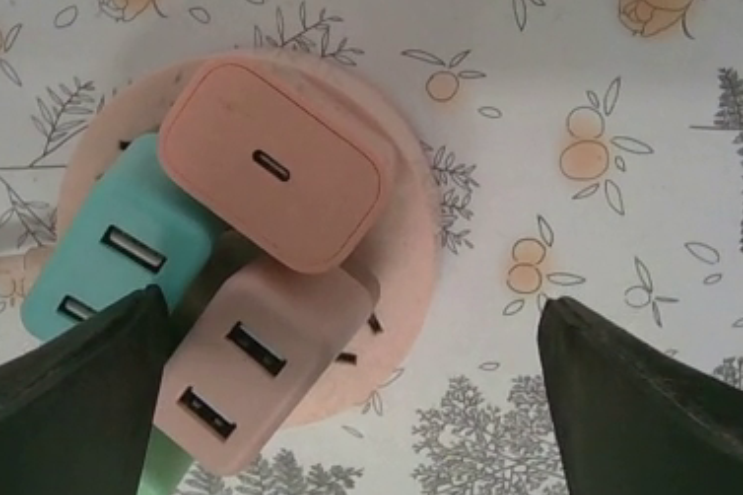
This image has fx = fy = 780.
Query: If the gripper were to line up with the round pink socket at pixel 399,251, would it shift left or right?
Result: Confirmed: right.
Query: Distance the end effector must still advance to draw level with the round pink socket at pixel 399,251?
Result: 3.8 centimeters or so.
